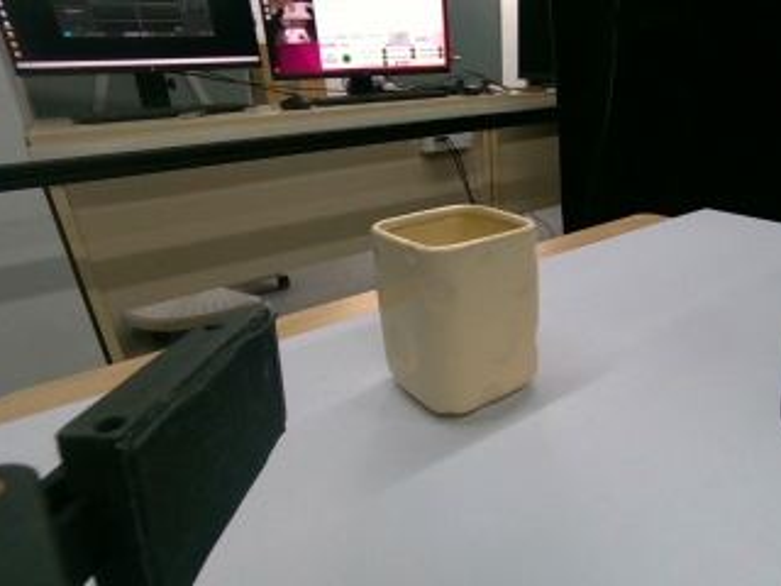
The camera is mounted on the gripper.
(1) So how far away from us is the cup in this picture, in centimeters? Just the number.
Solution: 28.3
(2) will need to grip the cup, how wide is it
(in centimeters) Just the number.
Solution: 9.5
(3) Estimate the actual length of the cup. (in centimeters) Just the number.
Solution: 13.7
